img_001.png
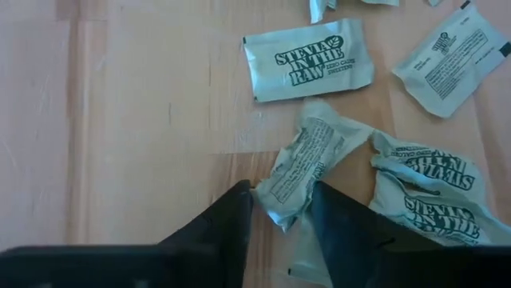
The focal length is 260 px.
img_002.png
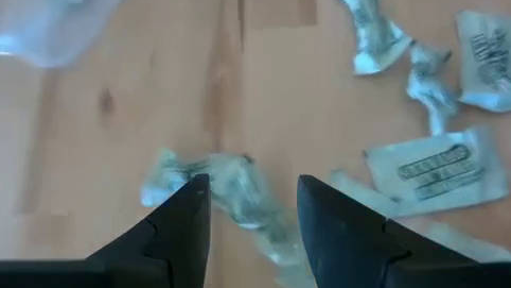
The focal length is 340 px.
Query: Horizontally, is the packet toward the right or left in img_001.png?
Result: right
